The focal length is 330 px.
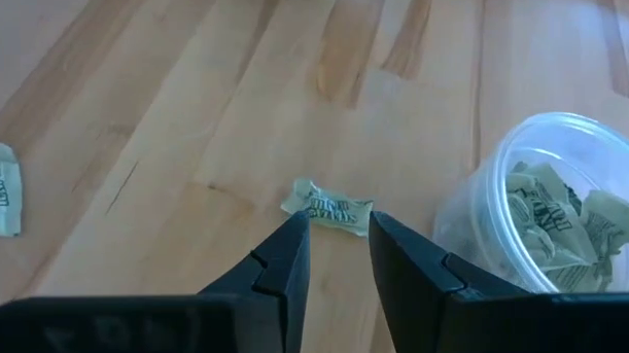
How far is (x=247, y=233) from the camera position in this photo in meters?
0.200

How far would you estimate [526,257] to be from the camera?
0.439 ft

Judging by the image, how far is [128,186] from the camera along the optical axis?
197 millimetres

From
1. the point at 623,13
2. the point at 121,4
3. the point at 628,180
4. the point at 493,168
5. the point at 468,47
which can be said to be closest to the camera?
the point at 493,168

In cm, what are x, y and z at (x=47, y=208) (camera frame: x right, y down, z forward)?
(-14.7, 1.8, 18.4)

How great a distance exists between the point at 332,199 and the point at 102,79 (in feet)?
0.560

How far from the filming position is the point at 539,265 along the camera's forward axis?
15.3cm

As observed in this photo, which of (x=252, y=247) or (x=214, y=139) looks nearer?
(x=252, y=247)

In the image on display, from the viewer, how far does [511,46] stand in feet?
1.039

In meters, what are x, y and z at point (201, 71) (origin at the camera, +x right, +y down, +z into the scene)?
(-0.080, -0.075, 0.237)

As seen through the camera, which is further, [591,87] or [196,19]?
[591,87]

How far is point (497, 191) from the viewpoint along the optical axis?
147 millimetres

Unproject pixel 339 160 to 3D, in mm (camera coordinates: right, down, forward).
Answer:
(17, -11, 232)

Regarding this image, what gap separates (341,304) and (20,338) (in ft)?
0.576

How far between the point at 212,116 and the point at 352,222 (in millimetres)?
116

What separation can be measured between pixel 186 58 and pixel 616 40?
0.437m

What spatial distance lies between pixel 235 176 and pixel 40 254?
4.28 inches

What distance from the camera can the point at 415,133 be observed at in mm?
254

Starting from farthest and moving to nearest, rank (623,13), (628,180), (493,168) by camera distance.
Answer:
(623,13) > (628,180) > (493,168)

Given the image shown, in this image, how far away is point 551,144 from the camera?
184 millimetres

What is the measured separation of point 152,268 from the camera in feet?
0.600

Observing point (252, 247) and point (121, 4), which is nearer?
point (252, 247)

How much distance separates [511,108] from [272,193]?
0.219 metres
